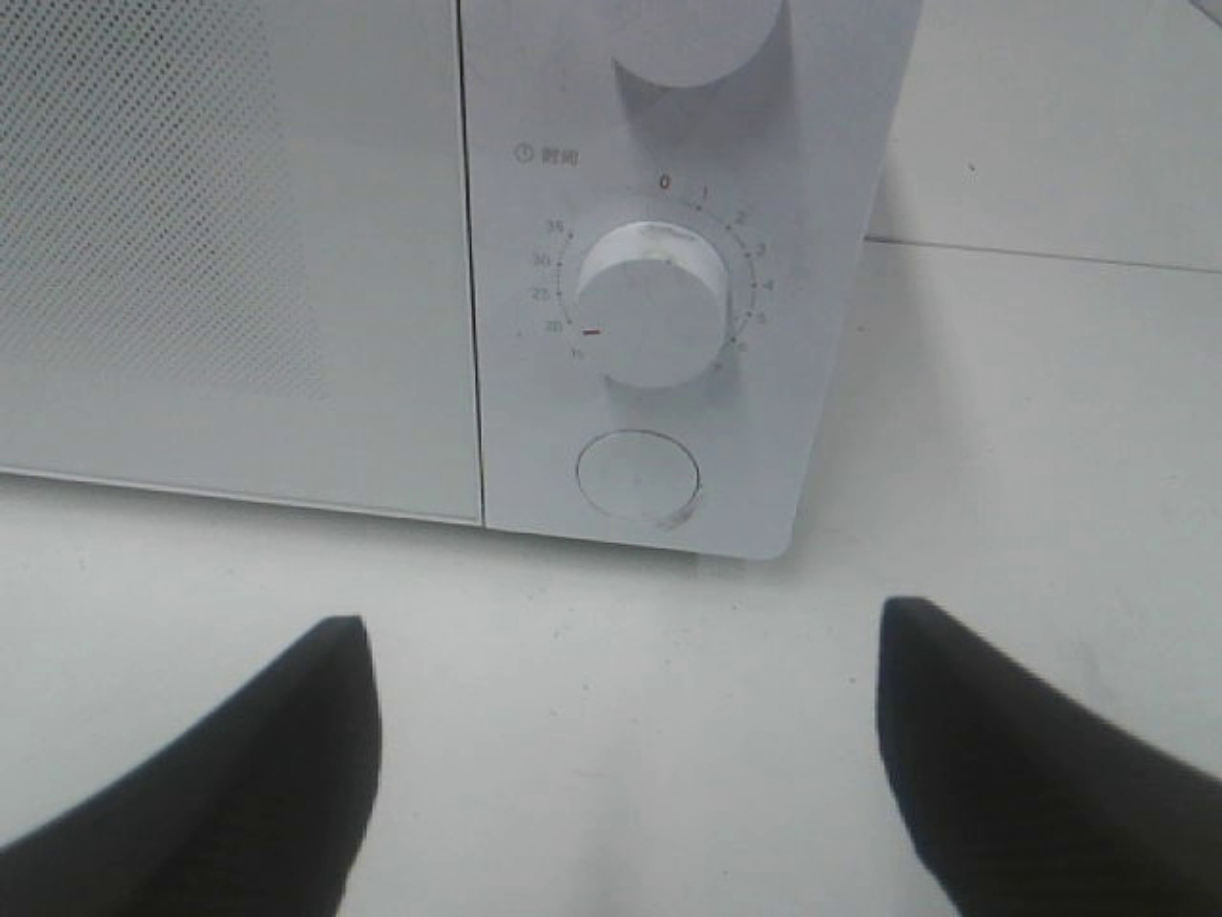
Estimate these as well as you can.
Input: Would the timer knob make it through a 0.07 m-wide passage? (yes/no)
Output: Yes
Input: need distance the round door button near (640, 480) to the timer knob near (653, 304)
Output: The distance is about 0.070 m.
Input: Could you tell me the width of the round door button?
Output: Around 0.035 m, I'd say.
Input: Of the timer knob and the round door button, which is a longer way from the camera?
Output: The round door button is further away.
